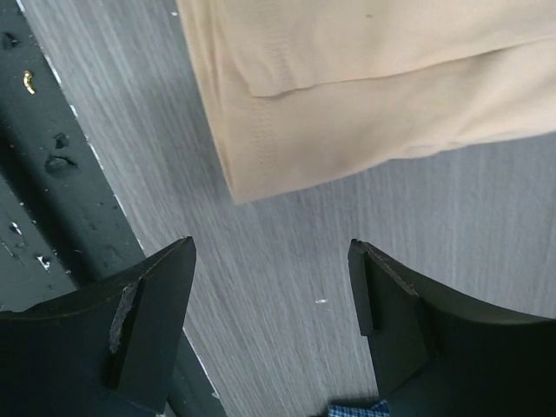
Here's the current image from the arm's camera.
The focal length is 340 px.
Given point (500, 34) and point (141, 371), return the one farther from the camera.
Between point (500, 34) and point (141, 371), the greater distance from the camera belongs to point (500, 34).

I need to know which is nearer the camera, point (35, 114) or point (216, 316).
Between point (35, 114) and point (216, 316), the lens is nearest to point (35, 114).

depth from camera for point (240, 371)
The picture puts point (240, 371) at a depth of 26 cm.

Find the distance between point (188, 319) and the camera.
The scene depth at point (188, 319) is 22 cm.

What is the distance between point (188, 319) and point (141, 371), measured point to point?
The vector from point (188, 319) to point (141, 371) has a length of 14 cm.

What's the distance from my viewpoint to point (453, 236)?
Measured from the camera, point (453, 236) is 24 cm away.

